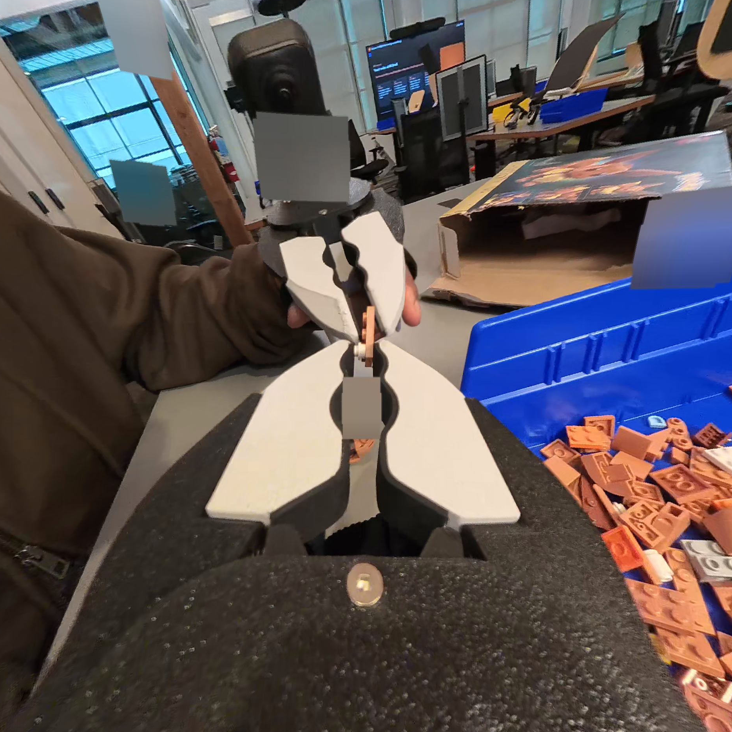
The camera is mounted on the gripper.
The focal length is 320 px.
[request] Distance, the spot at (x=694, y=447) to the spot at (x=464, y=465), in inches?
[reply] 8
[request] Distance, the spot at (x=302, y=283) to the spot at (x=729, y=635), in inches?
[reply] 9
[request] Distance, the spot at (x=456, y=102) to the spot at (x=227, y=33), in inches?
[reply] 212
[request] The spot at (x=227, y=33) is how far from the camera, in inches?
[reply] 187
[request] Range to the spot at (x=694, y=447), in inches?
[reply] 7
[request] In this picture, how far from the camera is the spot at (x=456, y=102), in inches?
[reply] 67
